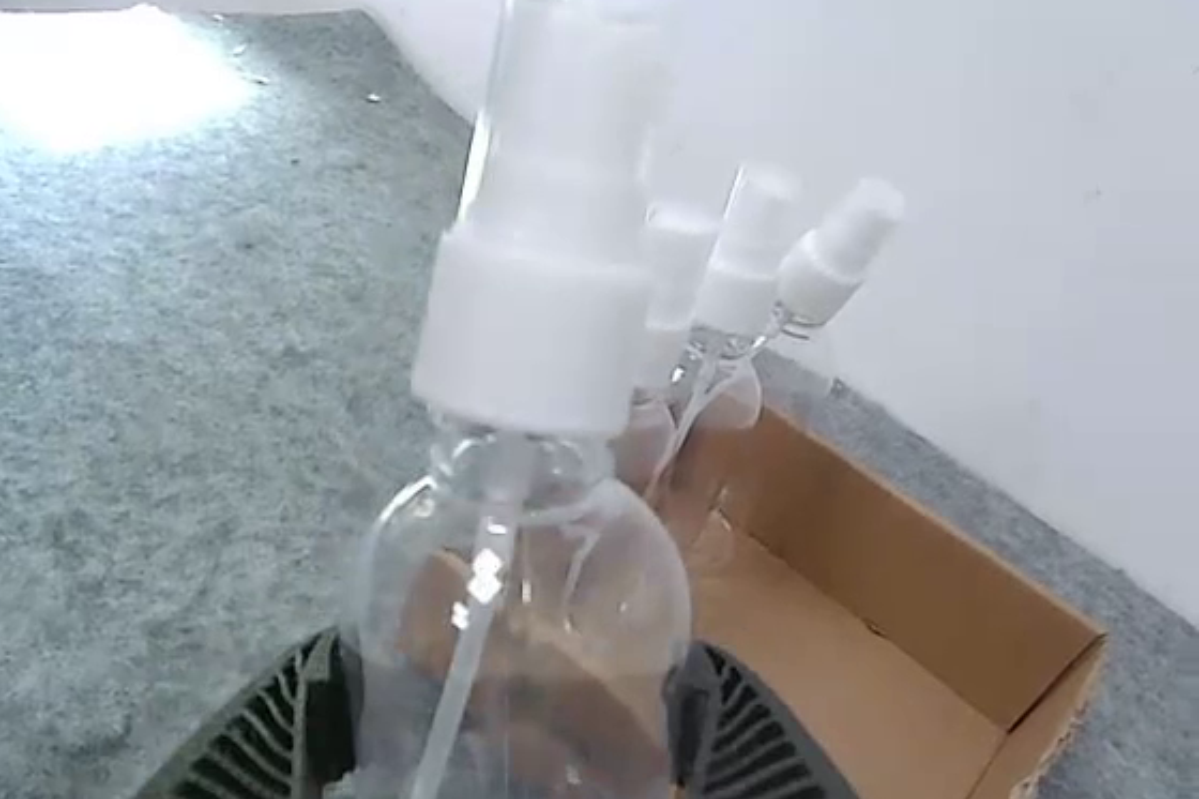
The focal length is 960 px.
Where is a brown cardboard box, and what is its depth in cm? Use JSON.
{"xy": [934, 669], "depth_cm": 34.9}
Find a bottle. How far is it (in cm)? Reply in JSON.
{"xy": [521, 626], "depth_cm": 11.5}
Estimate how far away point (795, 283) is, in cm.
28.9
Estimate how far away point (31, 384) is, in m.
0.350
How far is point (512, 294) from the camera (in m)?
0.097
